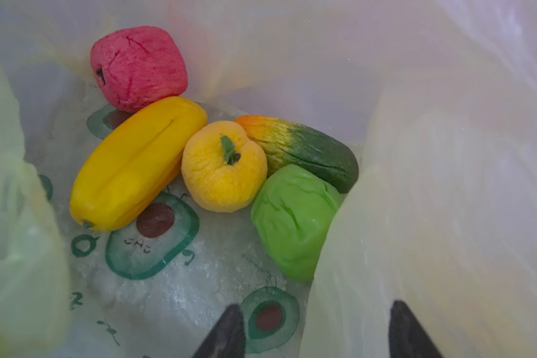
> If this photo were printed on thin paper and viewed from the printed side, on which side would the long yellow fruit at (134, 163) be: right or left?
left
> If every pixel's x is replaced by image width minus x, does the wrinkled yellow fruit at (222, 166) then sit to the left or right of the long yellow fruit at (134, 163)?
left
